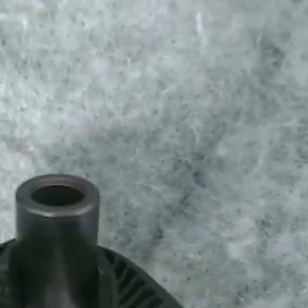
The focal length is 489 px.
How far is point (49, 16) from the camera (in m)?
0.132
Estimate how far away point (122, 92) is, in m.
0.135
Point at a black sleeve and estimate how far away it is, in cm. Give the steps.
Location: (58, 294)
Endpoints: (15, 259), (97, 255)
Size in pixels = sqrt((97 - 15)**2 + (259 - 255)**2) = 82 px
Real size ~ 2.0 cm
Distance = focal length * real size / size in pixels = 489 * 2.0 / 82 = 11.9 cm
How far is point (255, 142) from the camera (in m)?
0.138
